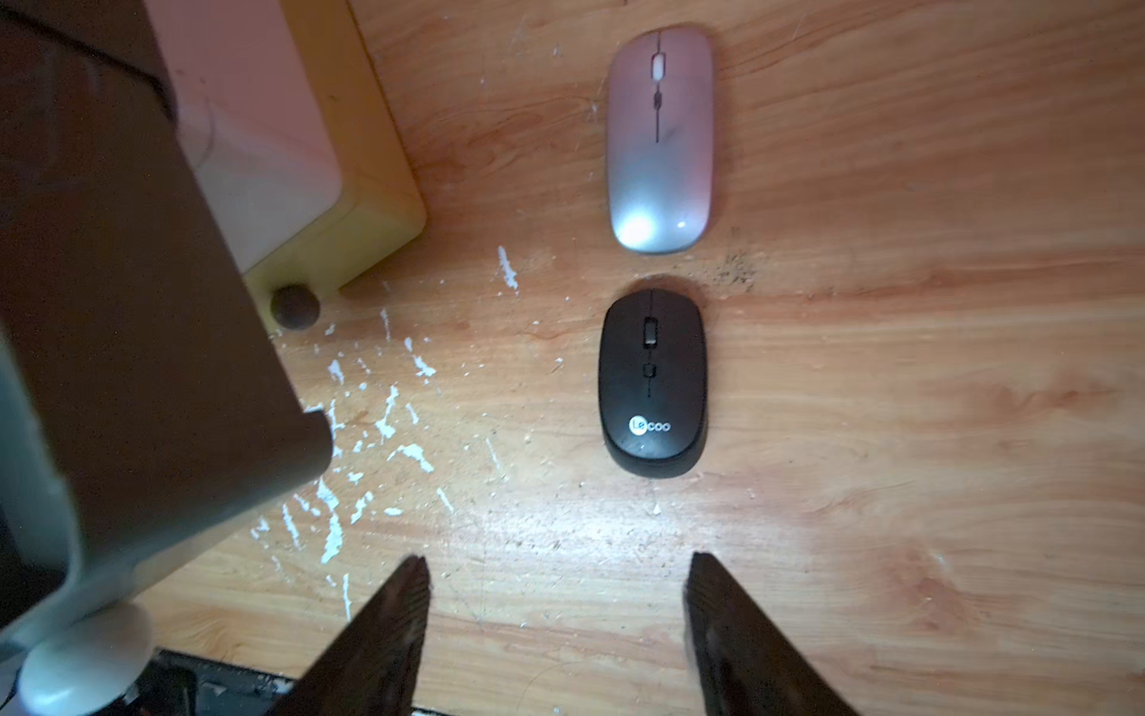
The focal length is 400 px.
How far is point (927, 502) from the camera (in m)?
0.200
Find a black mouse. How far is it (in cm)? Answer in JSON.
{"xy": [653, 351], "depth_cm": 21.4}
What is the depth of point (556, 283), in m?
0.255
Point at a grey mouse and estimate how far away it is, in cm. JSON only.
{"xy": [662, 76], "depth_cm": 20.8}
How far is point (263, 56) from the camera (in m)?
0.188
